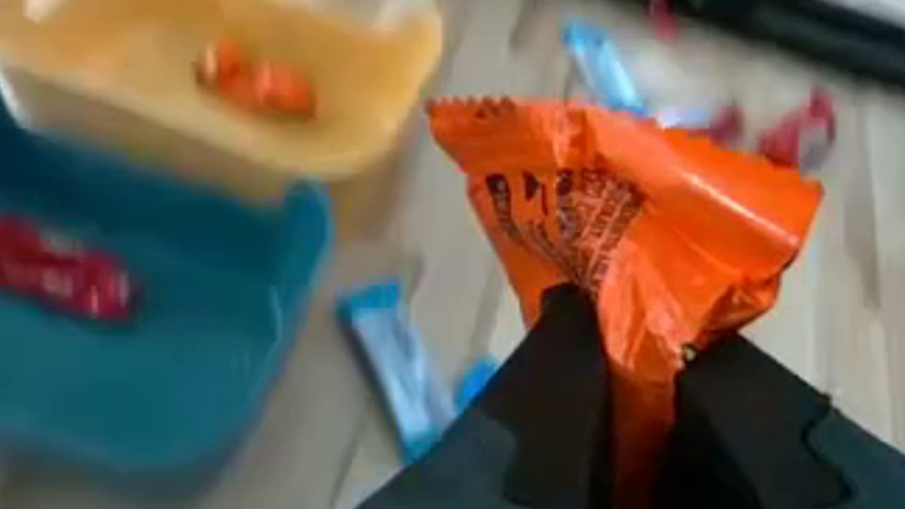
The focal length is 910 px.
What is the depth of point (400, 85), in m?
0.518
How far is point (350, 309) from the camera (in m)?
0.439
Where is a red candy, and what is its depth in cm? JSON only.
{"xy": [18, 258], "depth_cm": 41.0}
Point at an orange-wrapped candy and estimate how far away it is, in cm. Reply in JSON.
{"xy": [627, 208], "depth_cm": 9.8}
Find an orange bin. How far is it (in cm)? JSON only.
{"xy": [104, 18], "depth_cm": 50.7}
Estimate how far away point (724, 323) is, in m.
0.091
